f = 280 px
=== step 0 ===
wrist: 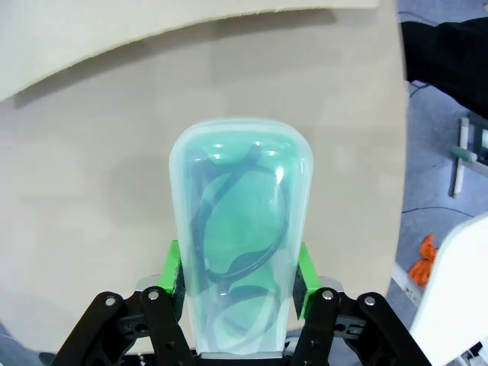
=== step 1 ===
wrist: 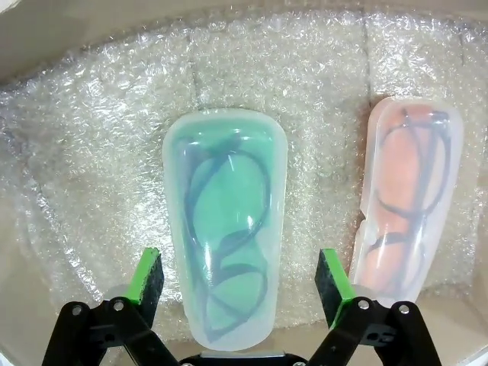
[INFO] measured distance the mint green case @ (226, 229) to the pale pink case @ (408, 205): 0.11 m.
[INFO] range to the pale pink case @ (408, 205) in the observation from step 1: 0.15 m.
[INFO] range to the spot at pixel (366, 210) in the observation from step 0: 0.27 m.
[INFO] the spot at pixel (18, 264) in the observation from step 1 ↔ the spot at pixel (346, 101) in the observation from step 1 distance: 0.22 m.
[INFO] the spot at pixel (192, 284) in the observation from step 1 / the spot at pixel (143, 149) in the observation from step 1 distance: 0.09 m.
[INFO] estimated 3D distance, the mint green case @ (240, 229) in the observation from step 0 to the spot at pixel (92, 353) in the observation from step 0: 0.08 m.
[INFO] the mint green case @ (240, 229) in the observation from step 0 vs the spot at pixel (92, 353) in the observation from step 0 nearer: The spot at pixel (92, 353) in the observation from step 0.
